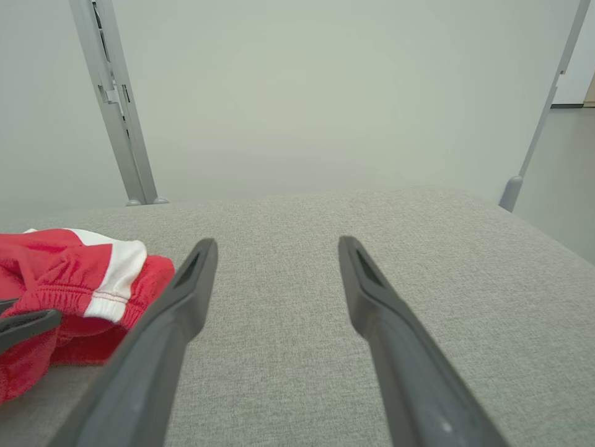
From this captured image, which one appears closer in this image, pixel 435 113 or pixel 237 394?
pixel 237 394

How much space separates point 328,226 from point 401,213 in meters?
0.103

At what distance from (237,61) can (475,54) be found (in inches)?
20.08

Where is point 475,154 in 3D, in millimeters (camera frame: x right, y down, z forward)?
(442, -172, 806)

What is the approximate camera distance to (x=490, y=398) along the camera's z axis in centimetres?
20.4

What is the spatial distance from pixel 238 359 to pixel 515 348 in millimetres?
203

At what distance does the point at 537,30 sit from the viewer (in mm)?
675

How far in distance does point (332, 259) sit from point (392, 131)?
0.527m

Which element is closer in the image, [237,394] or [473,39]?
[237,394]

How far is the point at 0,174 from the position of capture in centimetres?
64.2

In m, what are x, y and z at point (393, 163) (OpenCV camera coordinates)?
(0.235, -0.148, 0.784)

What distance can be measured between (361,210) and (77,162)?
2.159 feet

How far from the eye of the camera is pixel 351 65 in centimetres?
65.5

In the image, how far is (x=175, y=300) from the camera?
7.9 centimetres

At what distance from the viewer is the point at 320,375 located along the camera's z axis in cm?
21.1

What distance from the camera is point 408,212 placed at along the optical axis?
417 millimetres

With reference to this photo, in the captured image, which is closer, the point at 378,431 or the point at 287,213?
the point at 378,431

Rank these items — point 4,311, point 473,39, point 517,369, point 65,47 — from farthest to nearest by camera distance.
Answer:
point 473,39 → point 65,47 → point 517,369 → point 4,311

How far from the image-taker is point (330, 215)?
399mm

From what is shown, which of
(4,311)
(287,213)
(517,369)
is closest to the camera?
(4,311)

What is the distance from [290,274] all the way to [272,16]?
54.0 centimetres

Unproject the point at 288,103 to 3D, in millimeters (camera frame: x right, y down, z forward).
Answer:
(-20, -262, 673)

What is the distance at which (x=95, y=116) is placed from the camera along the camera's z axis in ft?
2.033
